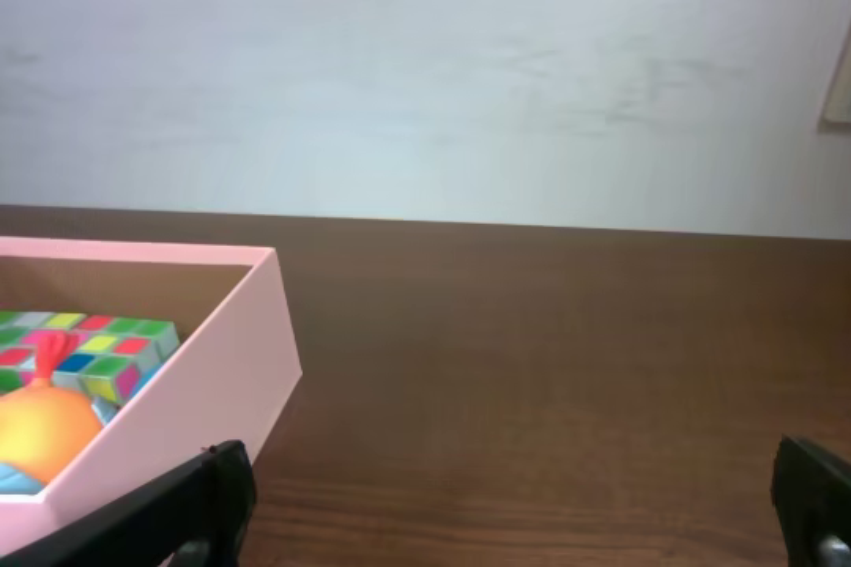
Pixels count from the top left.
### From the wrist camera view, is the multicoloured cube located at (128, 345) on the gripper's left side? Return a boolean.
True

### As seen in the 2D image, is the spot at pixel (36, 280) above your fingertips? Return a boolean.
True.

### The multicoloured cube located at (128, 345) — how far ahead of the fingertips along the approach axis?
0.186 m.

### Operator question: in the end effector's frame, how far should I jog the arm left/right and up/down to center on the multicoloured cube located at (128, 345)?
Left by 0.223 m, down by 0.089 m.

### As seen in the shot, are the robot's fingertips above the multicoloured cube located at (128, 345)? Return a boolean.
False.

